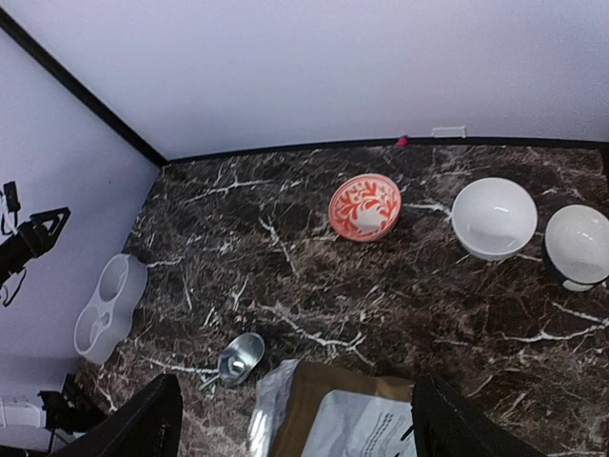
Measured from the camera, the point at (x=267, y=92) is 609 mm away.
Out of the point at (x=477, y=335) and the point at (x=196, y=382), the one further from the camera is the point at (x=196, y=382).
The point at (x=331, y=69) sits 515 mm from the camera.
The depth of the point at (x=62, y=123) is 701 mm.
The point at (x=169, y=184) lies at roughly 880 mm from the camera.
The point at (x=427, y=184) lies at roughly 515 mm from the camera.
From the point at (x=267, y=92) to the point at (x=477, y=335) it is 560 mm.
